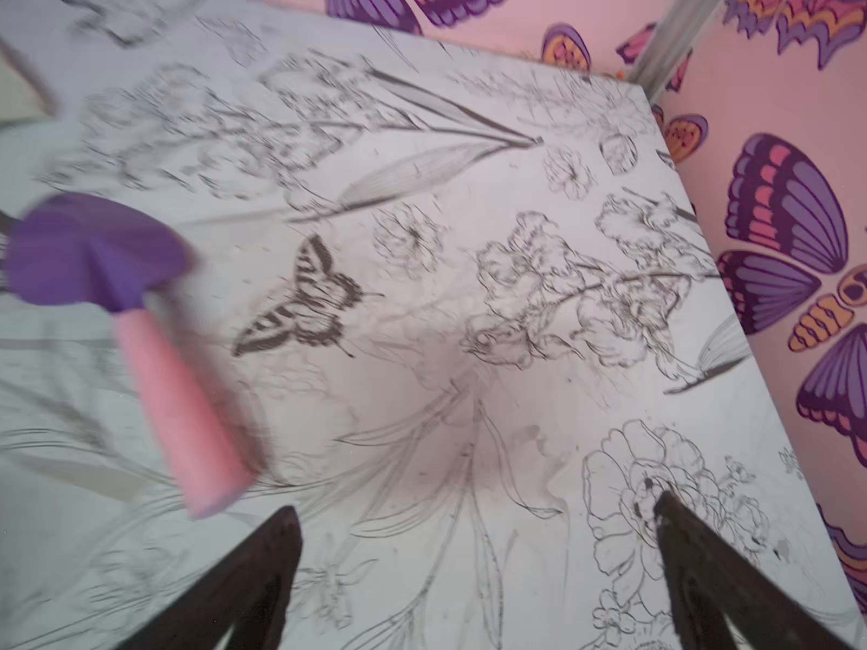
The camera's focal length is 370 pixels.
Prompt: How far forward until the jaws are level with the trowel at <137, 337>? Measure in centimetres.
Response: 9.4 centimetres.

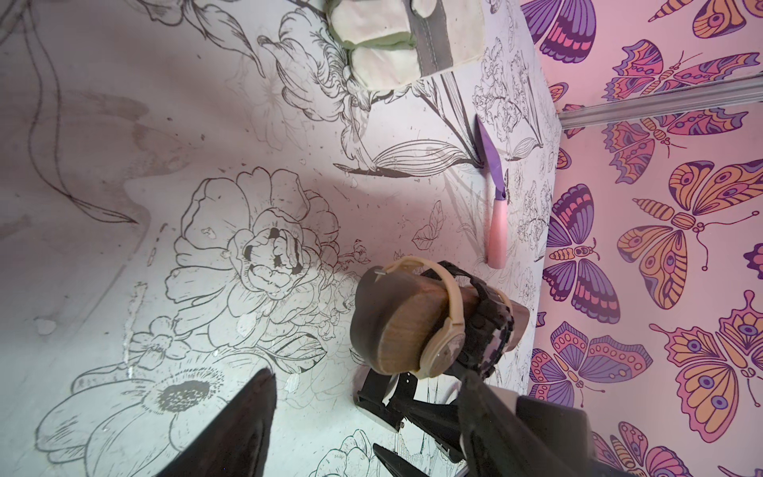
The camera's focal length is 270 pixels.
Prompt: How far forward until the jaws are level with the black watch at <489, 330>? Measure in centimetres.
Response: 6.3 centimetres.

